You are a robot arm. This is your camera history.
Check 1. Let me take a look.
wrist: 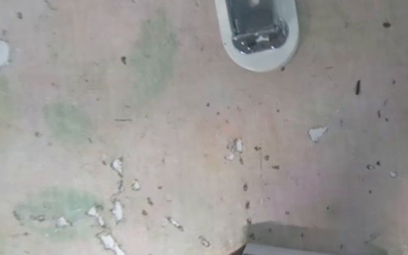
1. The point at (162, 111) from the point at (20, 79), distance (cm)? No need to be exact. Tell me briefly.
Straight line: 6 centimeters.
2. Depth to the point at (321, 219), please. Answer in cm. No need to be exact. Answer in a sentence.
I'd say 12 centimeters.
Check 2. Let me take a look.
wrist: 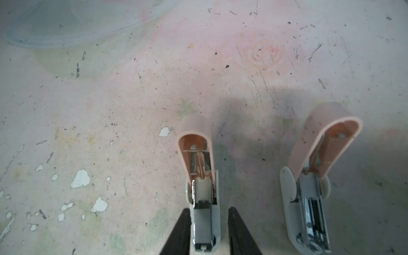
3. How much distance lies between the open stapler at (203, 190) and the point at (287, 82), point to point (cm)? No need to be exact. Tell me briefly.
~14 centimeters
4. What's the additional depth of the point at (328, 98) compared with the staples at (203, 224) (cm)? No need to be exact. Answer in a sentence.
That's about 3 centimeters.
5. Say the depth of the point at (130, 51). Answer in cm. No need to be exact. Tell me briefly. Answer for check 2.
About 18 centimeters.
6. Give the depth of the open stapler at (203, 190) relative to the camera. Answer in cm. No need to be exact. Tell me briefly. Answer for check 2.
About 12 centimeters from the camera.
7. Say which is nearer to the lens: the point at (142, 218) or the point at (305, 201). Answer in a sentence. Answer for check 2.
The point at (305, 201) is closer.
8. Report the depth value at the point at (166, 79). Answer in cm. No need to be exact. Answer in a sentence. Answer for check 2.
I'd say 17 centimeters.
